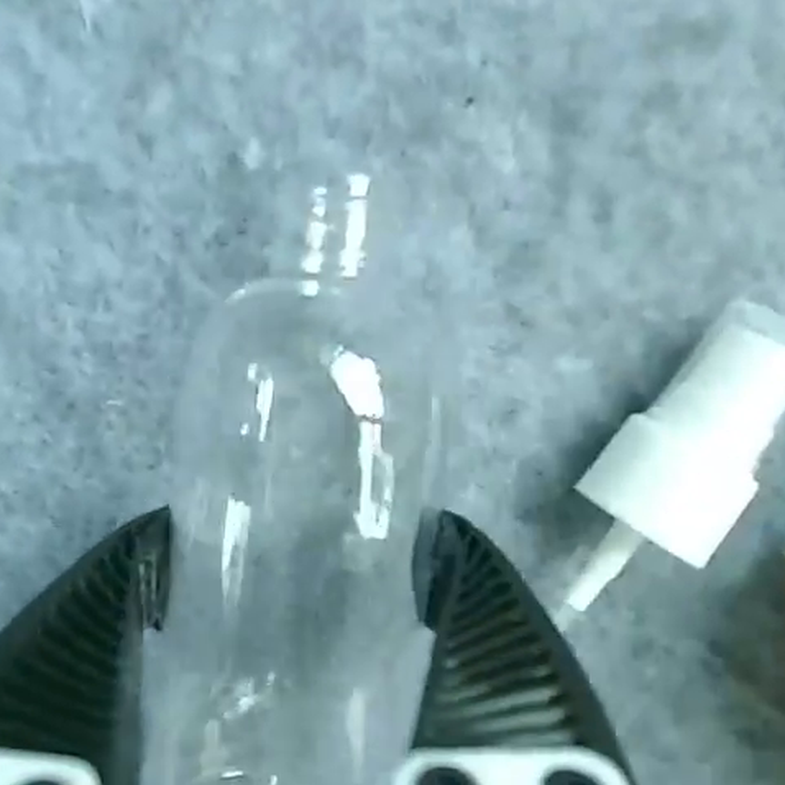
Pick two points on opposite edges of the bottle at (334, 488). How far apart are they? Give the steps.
Real span ≈ 4.4 cm
Edges: (174, 472), (425, 497)
Span in pixels = √((425 - 174)² + (497 - 472)²) = 252 px
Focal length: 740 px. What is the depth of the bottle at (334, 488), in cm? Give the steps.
Distance = focal length · real span / span in pixels = 740 · 4.4 / 252 = 12.9 cm
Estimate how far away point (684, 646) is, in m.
0.136
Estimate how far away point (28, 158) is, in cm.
12.6
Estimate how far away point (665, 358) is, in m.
0.129
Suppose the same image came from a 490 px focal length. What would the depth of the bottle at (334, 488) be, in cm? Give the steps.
Distance = focal length · real span / span in pixels = 490 · 4.4 / 252 = 8.6 cm
